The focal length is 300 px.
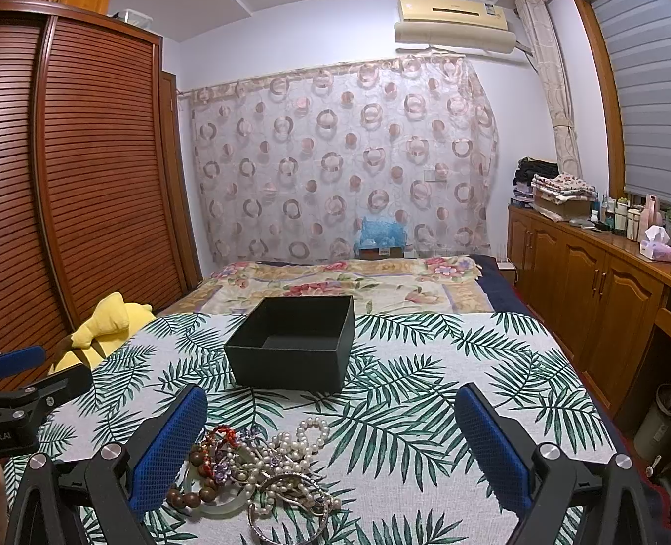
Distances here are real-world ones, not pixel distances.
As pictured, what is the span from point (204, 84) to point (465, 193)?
225.1 cm

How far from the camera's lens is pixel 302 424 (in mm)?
261

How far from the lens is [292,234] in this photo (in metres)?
2.32

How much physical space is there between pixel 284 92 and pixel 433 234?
1548 mm

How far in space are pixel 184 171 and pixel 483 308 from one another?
239.2 cm

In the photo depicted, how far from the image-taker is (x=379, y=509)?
174 mm

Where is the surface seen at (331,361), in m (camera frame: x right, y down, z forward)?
(-0.004, 0.087, 0.290)

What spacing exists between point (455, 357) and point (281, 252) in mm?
2133

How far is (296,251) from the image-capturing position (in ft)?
7.75

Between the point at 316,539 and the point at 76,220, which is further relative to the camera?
the point at 76,220

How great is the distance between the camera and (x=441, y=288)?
4.098 ft

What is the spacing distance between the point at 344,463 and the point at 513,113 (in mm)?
2465

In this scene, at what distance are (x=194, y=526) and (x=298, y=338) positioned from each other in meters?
0.29

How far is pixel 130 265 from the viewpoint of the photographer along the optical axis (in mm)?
1068

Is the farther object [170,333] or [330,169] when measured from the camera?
[330,169]

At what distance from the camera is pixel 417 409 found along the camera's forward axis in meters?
0.27

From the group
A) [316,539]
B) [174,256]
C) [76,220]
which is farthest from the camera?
[174,256]

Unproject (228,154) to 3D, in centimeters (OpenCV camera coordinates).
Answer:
(-83.2, -94.3, 216.8)

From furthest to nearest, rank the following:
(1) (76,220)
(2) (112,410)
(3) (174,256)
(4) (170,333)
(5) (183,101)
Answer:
(5) (183,101) → (3) (174,256) → (1) (76,220) → (4) (170,333) → (2) (112,410)

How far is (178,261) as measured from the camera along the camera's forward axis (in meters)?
1.42

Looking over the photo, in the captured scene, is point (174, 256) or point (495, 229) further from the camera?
point (495, 229)

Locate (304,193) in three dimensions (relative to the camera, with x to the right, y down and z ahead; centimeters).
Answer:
(-22.9, -59.0, 221.3)

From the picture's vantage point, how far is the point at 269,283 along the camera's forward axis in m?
1.47
